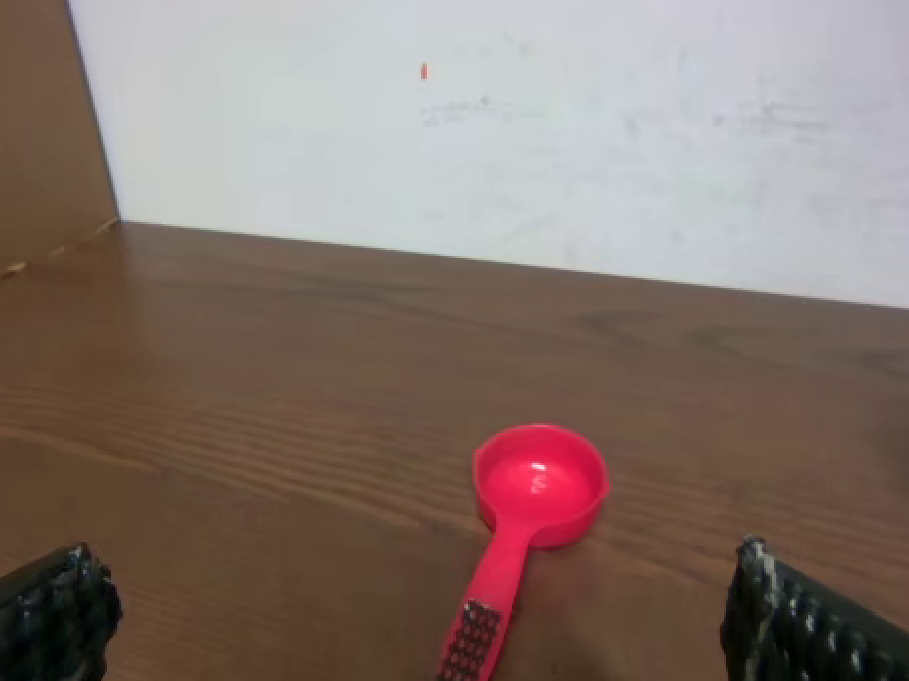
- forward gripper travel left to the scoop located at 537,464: 21 cm
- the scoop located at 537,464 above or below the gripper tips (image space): Above
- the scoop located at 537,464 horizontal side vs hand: Right
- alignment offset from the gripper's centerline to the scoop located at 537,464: Right by 6 cm, down by 13 cm
